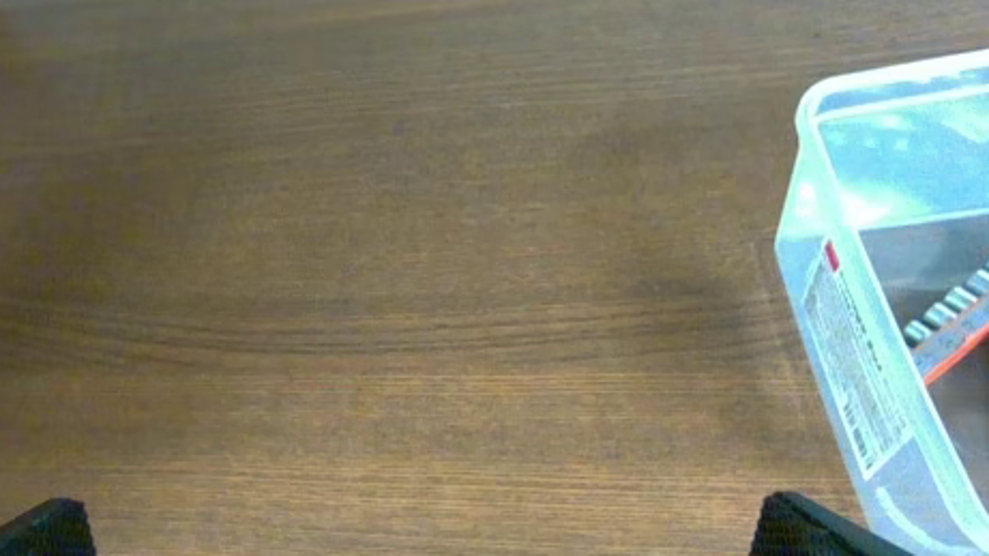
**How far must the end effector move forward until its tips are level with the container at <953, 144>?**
22.4 cm

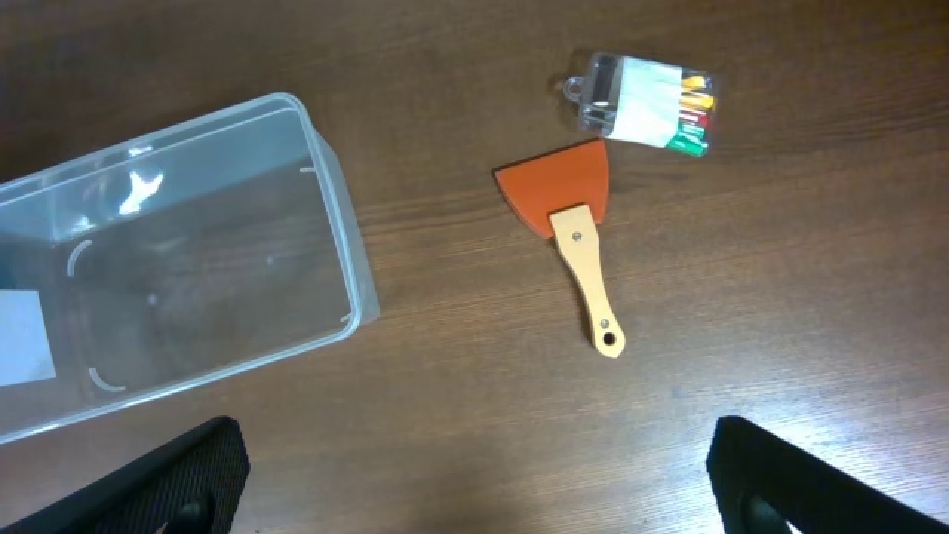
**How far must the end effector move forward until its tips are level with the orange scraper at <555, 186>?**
33.9 cm

